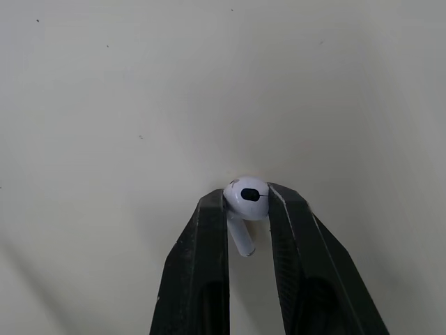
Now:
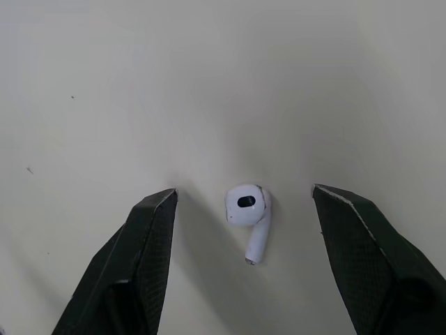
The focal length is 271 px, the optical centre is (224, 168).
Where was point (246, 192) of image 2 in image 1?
moved
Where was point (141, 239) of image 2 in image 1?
on the gripper
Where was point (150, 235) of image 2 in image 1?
on the gripper
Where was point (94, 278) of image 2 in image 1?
on the gripper
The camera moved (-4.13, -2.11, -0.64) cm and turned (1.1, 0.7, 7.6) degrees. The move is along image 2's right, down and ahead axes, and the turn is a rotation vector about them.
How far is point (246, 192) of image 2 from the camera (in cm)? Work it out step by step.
Match in image 1: it moved, so can't triangulate
Depth by eye: about 10.1 cm
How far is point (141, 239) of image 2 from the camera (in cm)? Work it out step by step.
Match in image 1: it moves with the camera, so can't triangulate
Depth by eye: about 6.6 cm
